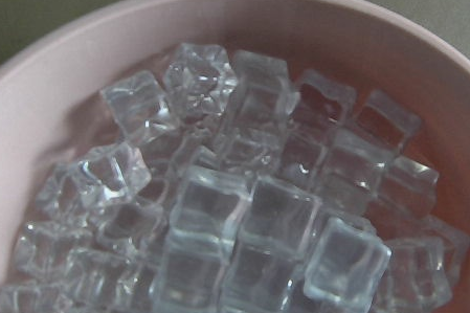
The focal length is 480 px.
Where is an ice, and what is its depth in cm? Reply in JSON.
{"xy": [347, 266], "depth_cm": 17.8}
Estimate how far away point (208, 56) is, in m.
0.17
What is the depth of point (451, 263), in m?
0.19
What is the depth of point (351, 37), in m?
0.15
